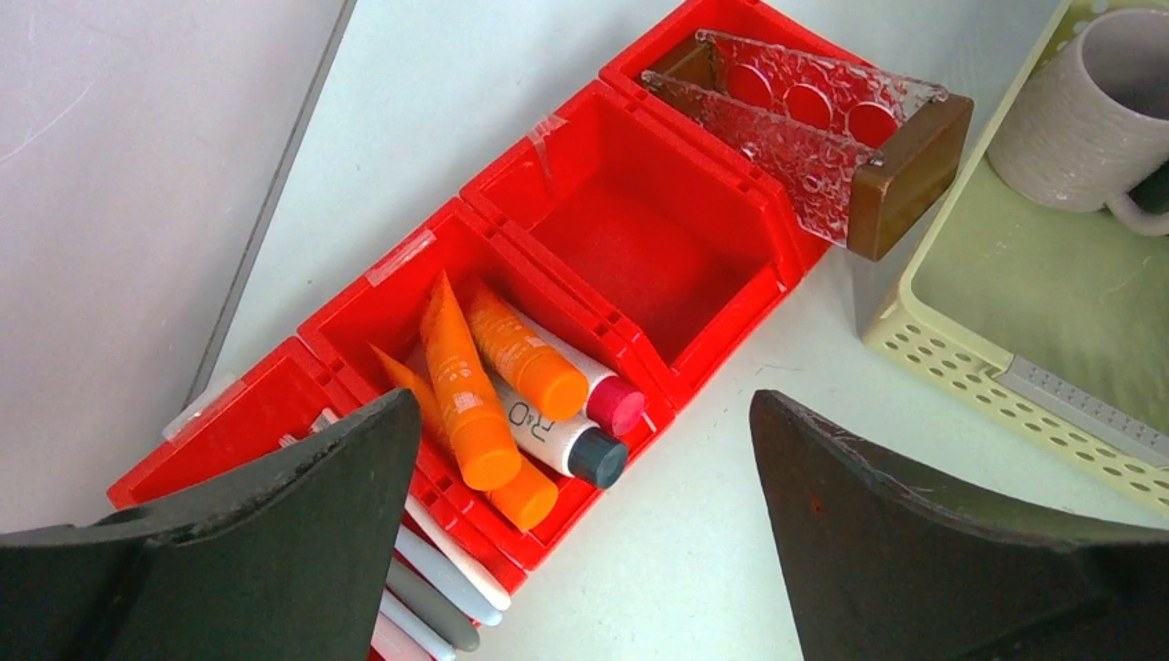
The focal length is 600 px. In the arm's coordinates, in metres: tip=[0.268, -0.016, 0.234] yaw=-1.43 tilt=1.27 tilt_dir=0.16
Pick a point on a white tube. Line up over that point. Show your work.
White tube: pixel (552, 430)
Going straight down, the gripper lands at: (605, 493)
Gap right in the picture ≈ -0.027 m
Gap up in the picture ≈ 0.031 m
Picture right, in the arm's axes = (cos(yaw), sin(yaw)) = (cos(-1.43), sin(-1.43)) = (0.140, -0.990)
Picture up, in the arm's axes = (-sin(yaw), cos(yaw)) = (0.990, 0.140)
Move = gap right * picture right + gap up * picture up = -0.027 * (0.140, -0.990) + 0.031 * (0.990, 0.140) = (0.027, 0.031) m
Target = tip + move = (0.268, -0.016) + (0.027, 0.031) = (0.295, 0.015) m
Distance to move = sqrt(0.027^2 + 0.031^2) = 0.041 m
Lined up already (within 0.02 m)? 0.041 >= 0.02, so no
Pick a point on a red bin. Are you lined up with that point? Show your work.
Red bin: pixel (634, 234)
Going straight down, the gripper lands at: (605, 493)
Gap right in the picture ≈ 0.022 m
Gap up in the picture ≈ 0.188 m
Picture right, in the arm's axes = (cos(yaw), sin(yaw)) = (cos(-1.43), sin(-1.43)) = (0.140, -0.990)
Picture up, in the arm's axes = (-sin(yaw), cos(yaw)) = (0.990, 0.140)
Move = gap right * picture right + gap up * picture up = 0.022 * (0.140, -0.990) + 0.188 * (0.990, 0.140) = (0.189, 0.005) m
Target = tip + move = (0.268, -0.016) + (0.189, 0.005) = (0.457, -0.011) m
Distance to move = sqrt(0.189^2 + 0.005^2) = 0.189 m
Lined up (within 0.02 m)? 0.189 >= 0.02, so no
